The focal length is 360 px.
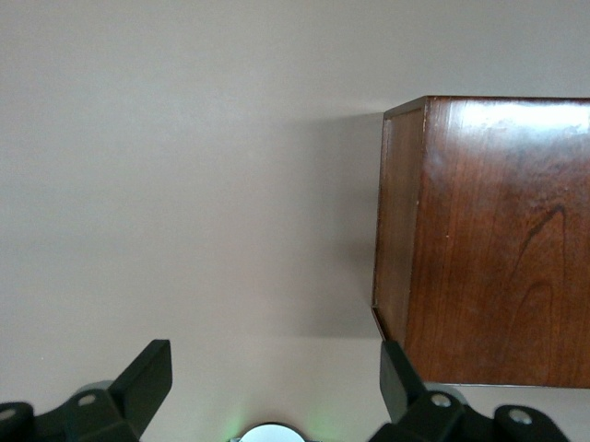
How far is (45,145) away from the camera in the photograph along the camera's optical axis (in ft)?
1.975

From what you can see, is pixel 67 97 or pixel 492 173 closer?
pixel 492 173

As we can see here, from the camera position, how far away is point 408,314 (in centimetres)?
42.6

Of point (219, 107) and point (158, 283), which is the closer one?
point (219, 107)

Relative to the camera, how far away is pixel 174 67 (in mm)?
571

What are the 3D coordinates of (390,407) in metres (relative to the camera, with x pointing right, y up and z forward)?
(0.034, -0.068, 0.132)

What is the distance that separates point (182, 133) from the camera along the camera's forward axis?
59.3 centimetres

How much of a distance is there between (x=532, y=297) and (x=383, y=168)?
0.903 ft

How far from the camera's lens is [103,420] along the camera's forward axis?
9.7cm

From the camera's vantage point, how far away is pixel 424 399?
106mm

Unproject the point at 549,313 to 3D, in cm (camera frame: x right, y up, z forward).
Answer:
(29.9, -10.5, 42.0)

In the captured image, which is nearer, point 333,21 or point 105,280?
point 333,21

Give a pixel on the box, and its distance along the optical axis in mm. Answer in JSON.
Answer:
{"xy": [488, 239], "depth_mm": 403}

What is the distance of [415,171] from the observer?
1.338 ft

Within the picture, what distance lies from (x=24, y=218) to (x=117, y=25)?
37.3cm

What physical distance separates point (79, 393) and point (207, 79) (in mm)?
547

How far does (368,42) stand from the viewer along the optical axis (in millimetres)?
555

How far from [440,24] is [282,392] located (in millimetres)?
703
